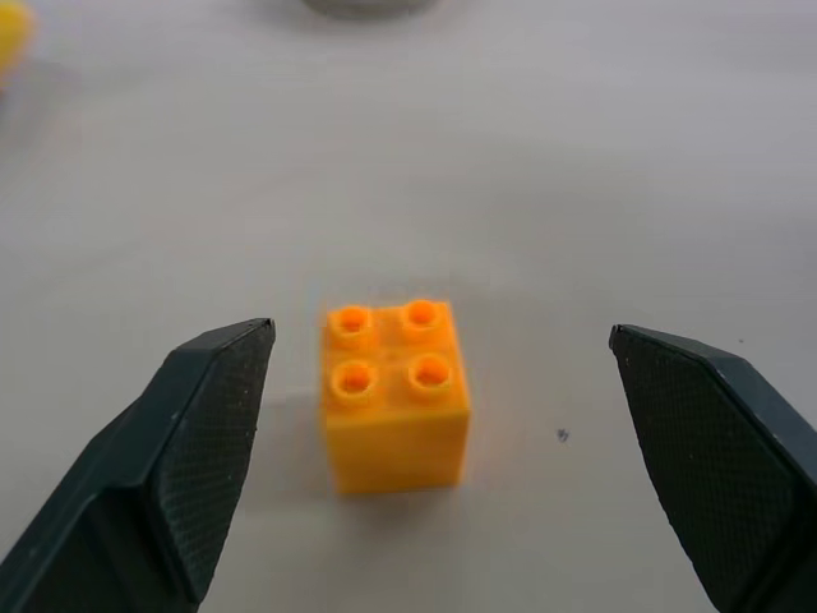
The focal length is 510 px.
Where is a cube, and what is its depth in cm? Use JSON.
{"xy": [392, 392], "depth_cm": 11.4}
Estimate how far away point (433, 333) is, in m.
0.123
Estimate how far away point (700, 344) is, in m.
0.084
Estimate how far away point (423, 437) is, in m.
0.115
